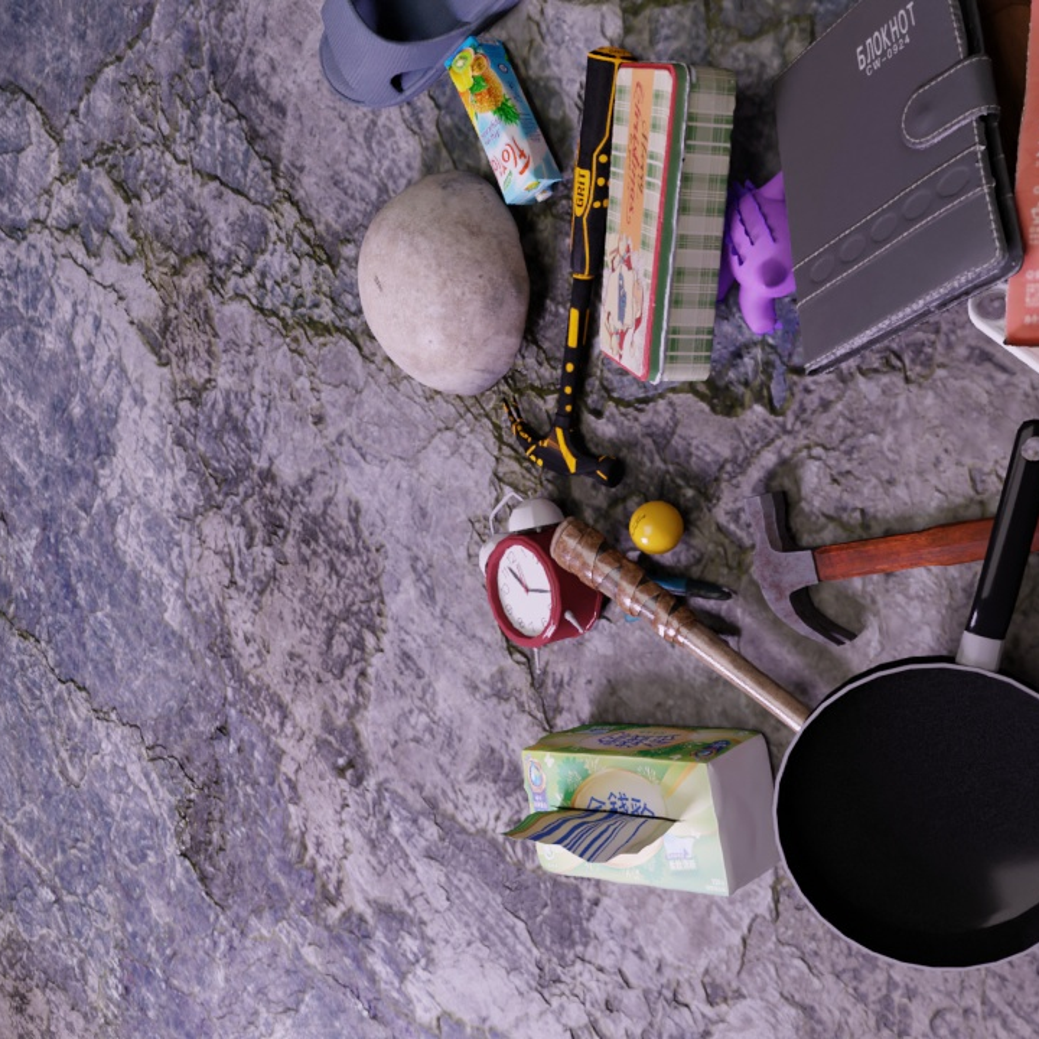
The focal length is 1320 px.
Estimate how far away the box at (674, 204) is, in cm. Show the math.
Opposite edges: (674, 62), (653, 383)
Physical size ≈ 21.8 cm
Size in the image = √((674 − 653)² + (383 − 62)²) = 322 px
Distance from the camera = focal length × physical size / size in the image = 1320 × 21.8 / 322 = 89.4 cm
